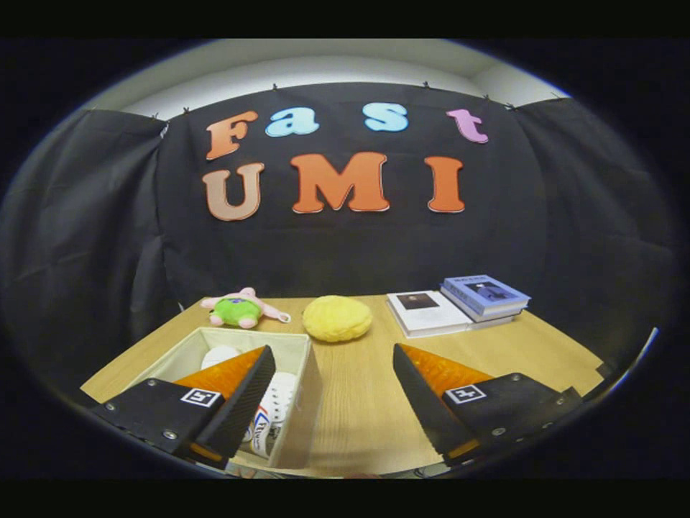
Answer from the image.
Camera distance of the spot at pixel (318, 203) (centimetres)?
87.3 cm or so.
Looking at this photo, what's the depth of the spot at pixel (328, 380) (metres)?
It's about 0.383 m away.
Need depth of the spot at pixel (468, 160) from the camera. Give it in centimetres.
83.1 cm, roughly.
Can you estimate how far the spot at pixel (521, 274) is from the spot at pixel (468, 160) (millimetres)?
That's roughly 678 mm.
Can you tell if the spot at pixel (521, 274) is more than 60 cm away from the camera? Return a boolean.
True
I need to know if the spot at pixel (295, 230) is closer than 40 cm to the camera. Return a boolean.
False
